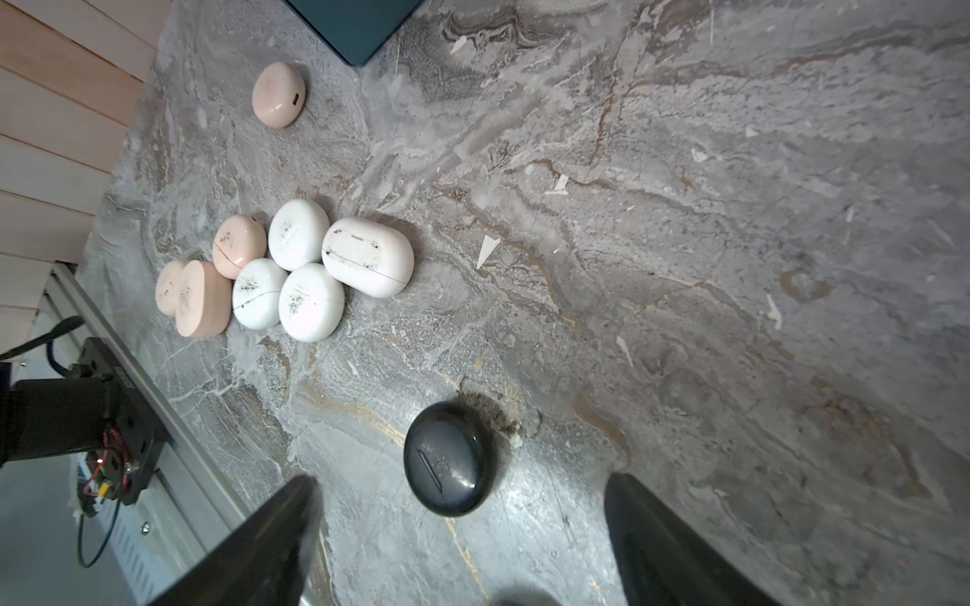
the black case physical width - 1.8 in
